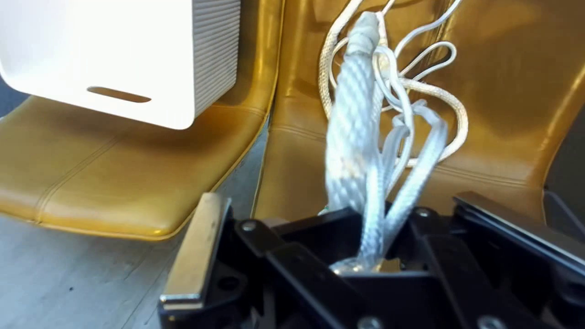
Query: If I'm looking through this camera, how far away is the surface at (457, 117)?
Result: 49.7 cm
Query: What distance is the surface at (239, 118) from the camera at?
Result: 52.2 cm
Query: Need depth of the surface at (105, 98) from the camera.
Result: 42.5 cm
